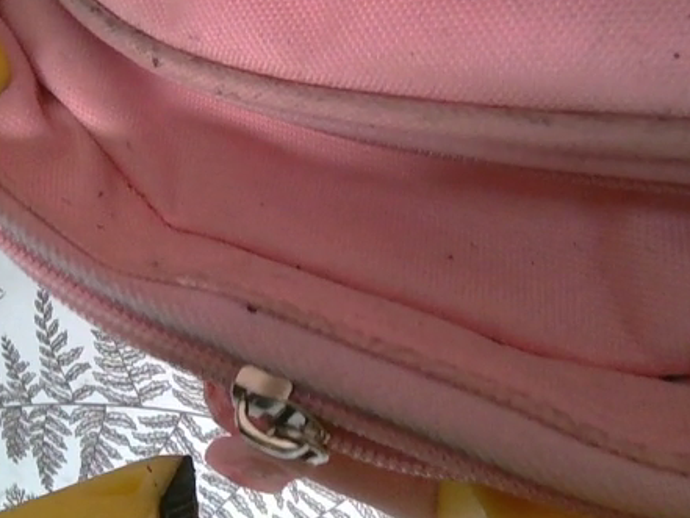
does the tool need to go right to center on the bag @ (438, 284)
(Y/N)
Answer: Y
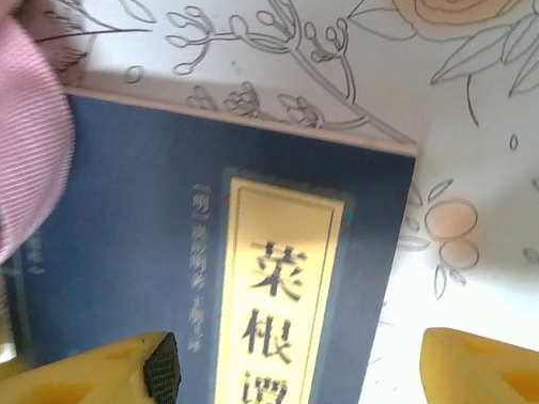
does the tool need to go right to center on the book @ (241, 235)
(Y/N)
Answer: N
